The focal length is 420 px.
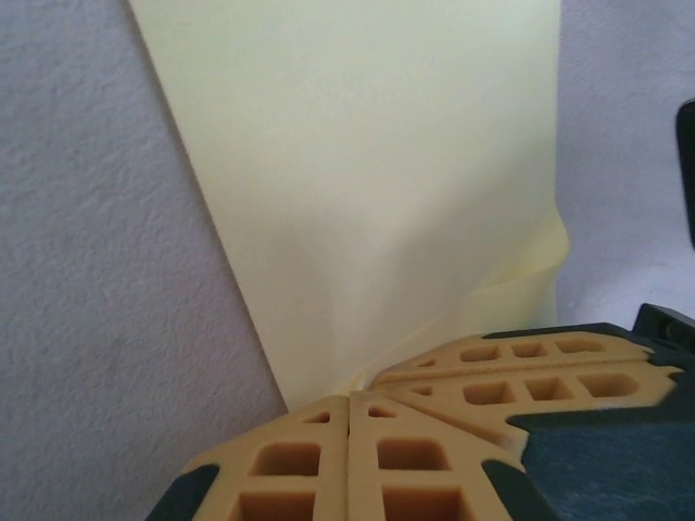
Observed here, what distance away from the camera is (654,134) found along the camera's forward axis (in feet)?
0.507

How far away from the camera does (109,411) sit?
0.232 feet

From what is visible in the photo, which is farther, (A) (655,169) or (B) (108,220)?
(A) (655,169)

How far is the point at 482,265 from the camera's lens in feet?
0.389

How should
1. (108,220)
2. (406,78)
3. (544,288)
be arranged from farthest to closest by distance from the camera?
(544,288) → (406,78) → (108,220)

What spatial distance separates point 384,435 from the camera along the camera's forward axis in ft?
0.235

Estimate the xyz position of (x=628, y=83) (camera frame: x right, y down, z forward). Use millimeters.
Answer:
(91, -56, 134)

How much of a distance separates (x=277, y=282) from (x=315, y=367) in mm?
24

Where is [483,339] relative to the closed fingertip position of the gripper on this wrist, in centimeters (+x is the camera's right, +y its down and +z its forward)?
(3.9, -1.1, 2.5)

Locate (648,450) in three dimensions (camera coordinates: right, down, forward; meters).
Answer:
(0.051, 0.033, 0.070)

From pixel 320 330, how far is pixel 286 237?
23mm

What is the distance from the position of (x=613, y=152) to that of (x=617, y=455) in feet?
0.354

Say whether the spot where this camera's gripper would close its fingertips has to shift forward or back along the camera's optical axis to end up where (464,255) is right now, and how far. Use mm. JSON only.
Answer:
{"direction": "forward", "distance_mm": 19}

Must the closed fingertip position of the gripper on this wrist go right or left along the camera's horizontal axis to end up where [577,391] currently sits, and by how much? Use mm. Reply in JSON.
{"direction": "right", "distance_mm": 46}

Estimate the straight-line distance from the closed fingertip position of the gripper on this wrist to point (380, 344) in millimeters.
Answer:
18

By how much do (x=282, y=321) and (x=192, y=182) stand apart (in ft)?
0.108

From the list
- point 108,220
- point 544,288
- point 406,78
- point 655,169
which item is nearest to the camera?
point 108,220

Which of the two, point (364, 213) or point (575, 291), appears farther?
point (575, 291)

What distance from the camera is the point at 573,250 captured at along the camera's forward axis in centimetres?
14.6

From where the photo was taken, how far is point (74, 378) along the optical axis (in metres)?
0.066

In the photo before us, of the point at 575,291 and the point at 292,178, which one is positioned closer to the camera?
the point at 292,178

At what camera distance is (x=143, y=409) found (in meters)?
0.074

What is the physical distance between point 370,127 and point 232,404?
0.202 ft

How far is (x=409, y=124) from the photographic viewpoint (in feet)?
0.293

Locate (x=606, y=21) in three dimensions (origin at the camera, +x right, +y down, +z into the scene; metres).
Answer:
(0.074, -0.066, 0.118)

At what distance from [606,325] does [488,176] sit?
0.178 ft

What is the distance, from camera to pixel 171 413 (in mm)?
77
